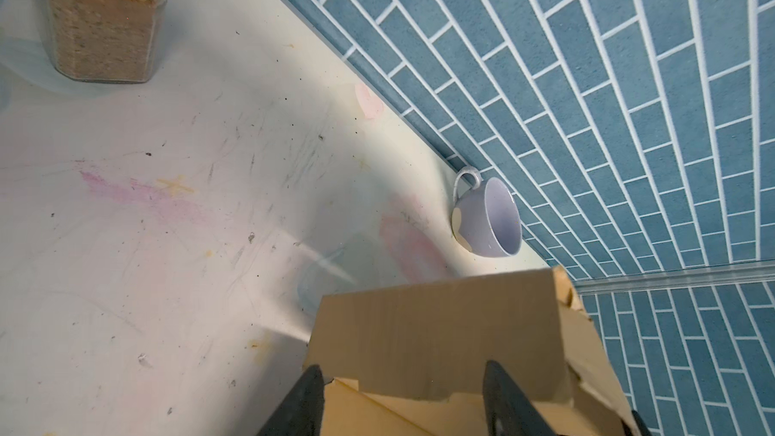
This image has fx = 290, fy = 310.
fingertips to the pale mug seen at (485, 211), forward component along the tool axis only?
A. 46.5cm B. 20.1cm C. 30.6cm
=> C.
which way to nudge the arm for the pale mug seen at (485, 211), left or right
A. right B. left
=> A.
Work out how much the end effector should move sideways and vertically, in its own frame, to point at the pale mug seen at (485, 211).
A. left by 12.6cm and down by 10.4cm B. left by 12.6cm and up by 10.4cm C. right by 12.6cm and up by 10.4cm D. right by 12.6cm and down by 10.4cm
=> D.
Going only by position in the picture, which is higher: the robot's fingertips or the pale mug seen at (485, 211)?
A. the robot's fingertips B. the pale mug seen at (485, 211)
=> B.
